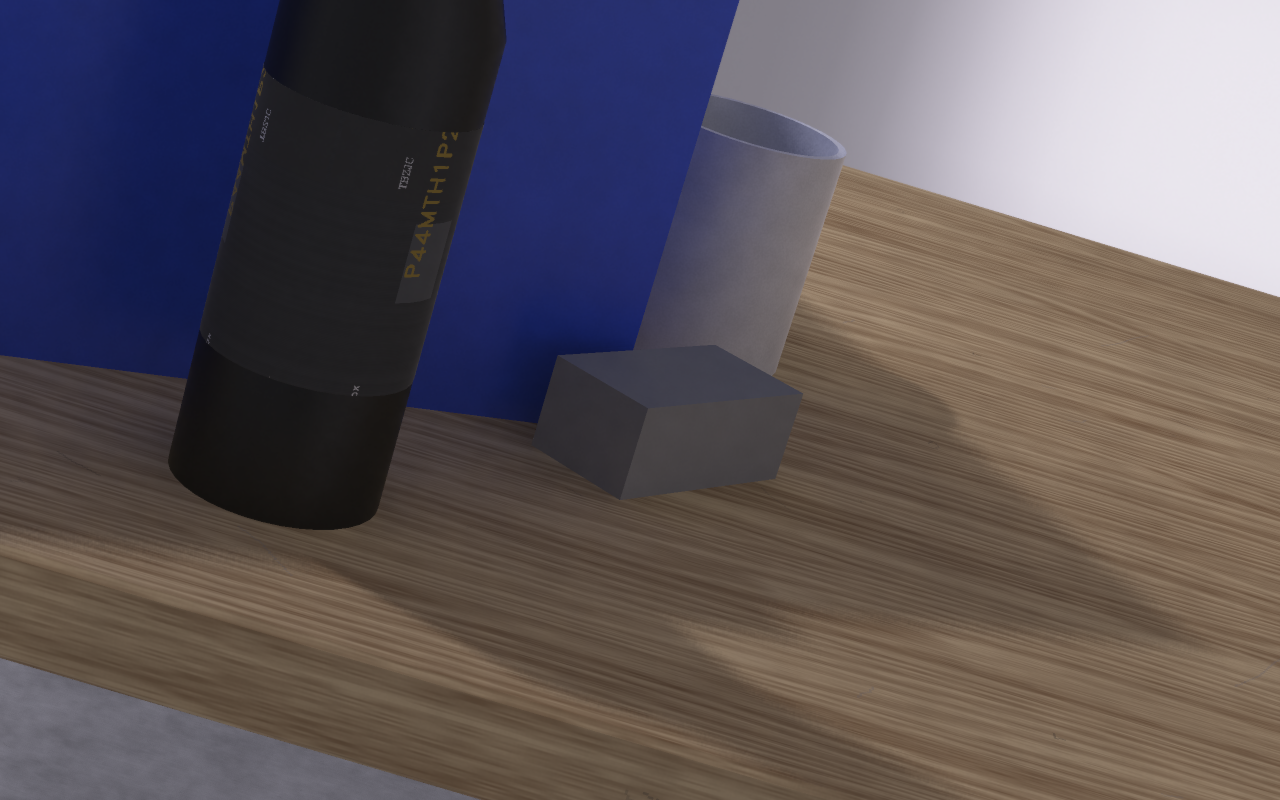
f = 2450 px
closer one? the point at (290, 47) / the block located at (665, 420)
The point at (290, 47)
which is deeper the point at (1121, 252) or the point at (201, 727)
The point at (201, 727)
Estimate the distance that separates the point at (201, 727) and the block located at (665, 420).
Approximately 65.4 in
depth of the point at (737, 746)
Approximately 24.2 in
